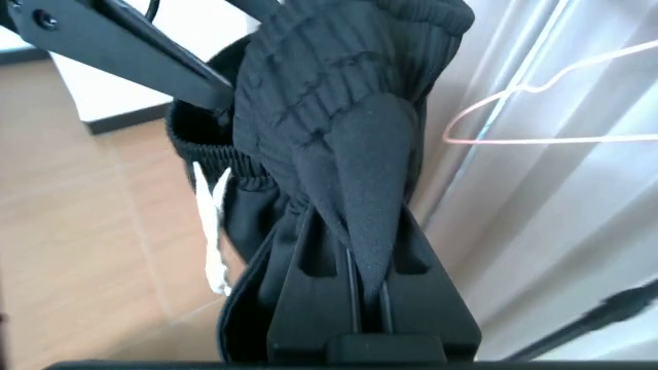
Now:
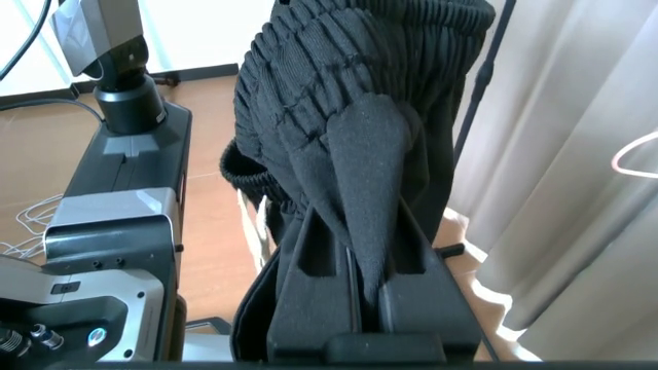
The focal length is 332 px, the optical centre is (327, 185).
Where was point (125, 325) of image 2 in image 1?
out of view
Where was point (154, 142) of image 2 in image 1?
out of view
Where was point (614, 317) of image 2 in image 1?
[461, 245]
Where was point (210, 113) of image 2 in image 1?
[23, 111]
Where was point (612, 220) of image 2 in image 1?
[450, 169]
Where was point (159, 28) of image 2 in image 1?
out of view
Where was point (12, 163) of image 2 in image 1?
out of view
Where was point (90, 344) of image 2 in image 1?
out of view
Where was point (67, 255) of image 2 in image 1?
out of view
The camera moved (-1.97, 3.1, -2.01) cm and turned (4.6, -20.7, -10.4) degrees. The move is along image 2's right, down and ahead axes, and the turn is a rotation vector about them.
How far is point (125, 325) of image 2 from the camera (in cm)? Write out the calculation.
Same point in image 1: out of view, so can't triangulate
Depth by eye ~ 34.2 cm
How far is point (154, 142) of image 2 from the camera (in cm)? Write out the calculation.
Same point in image 1: out of view, so can't triangulate
Depth by eye ~ 53.0 cm
